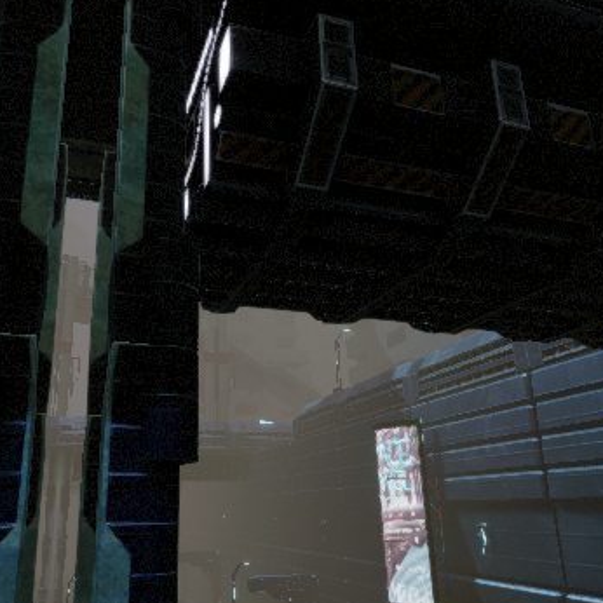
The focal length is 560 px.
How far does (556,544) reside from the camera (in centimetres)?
1560

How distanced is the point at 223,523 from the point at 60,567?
48.1ft

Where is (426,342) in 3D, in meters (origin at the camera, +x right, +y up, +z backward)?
(9.58, -3.53, -45.65)

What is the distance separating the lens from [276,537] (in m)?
33.3

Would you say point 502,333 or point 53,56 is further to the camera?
point 502,333

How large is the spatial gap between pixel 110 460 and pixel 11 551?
2.04 ft

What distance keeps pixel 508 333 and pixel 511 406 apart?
11270mm

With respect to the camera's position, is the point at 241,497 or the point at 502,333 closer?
the point at 502,333

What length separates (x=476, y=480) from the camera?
18329mm

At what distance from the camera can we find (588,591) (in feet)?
48.6

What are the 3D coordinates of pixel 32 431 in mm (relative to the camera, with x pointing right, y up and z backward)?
(-1409, -683, -2710)

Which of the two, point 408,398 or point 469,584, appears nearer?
point 469,584

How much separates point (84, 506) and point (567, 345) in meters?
15.0

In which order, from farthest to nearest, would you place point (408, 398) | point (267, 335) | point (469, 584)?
1. point (267, 335)
2. point (408, 398)
3. point (469, 584)

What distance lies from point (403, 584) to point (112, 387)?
846 inches

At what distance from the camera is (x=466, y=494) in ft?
61.3

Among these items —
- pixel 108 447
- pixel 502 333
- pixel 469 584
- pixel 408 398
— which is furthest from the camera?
pixel 408 398

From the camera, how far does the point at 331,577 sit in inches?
1027

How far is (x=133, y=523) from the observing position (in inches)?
106

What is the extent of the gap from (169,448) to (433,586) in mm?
19044

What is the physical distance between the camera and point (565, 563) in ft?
50.1

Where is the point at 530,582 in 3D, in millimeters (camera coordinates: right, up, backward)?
(6549, -8251, -16415)

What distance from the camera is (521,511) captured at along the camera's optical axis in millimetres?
16814
